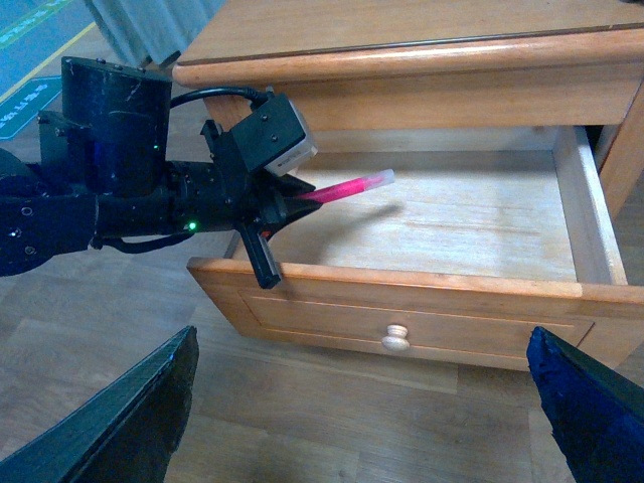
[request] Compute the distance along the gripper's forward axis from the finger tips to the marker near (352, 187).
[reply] For the fingertips to be even with the marker near (352, 187), the arm must advance 31.5 centimeters.
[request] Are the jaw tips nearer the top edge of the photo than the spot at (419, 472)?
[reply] Yes.
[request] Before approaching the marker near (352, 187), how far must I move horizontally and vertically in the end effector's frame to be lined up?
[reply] Aligning the claw with the marker near (352, 187) in the gripper frame takes 2.2 centimeters right and 8.6 centimeters down.
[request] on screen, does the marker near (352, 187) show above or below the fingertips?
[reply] The marker near (352, 187) appears above the fingertips in the shot.
